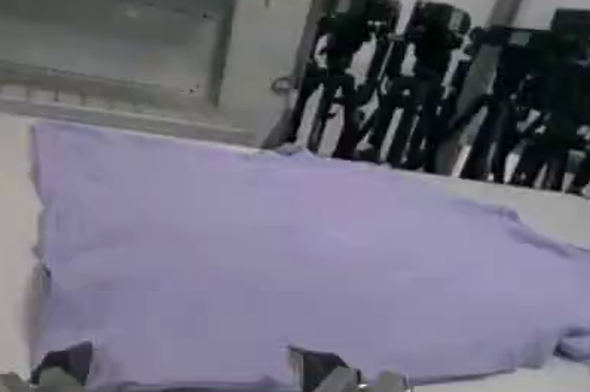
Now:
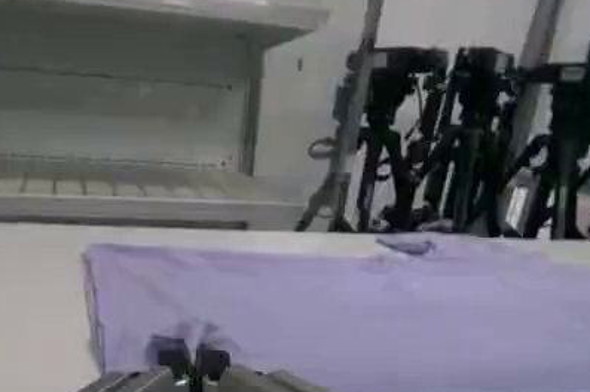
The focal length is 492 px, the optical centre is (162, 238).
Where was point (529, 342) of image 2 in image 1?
[364, 226]
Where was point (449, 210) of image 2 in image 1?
[395, 156]
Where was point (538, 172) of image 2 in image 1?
[477, 130]
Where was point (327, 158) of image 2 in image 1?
[284, 93]
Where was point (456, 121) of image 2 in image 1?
[409, 72]
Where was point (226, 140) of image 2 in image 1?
[196, 68]
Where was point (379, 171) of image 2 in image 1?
[329, 111]
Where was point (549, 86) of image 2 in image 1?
[499, 49]
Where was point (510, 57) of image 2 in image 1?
[466, 15]
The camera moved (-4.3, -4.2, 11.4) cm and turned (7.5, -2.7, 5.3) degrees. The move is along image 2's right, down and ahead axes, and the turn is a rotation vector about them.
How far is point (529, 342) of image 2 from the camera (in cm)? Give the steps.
Same point in image 1: (364, 226)
Lens distortion: small
With the camera's turn undone = (364, 226) rotated by (-7.5, 2.7, -5.3) degrees = (393, 271)
Parallax in x = 393 − 529 = -136 px
Pixels from centre = 393 − 162 = 231 px
Depth = (focal length × move right − pixels from centre × move ahead) / parallax = (492 × (-4.3) − 231 × 11.4) / (-136) = (-2115.6 − 2633.4) / (-136) = -4749 / (-136) = 34.9 cm
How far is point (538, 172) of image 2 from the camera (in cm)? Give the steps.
Same point in image 1: (477, 130)
Lens distortion: small
With the camera's turn undone = (477, 130) rotated by (-7.5, 2.7, -5.3) degrees = (494, 164)
Parallax in x = 494 − 538 = -44 px
Pixels from centre = 494 − 162 = 332 px
Depth = (focal length × move right − pixels from centre × move ahead) / parallax = (492 × (-4.3) − 332 × 11.4) / (-44) = (-2115.6 − 3784.8) / (-44) = -5900.4 / (-44) = 134.1 cm
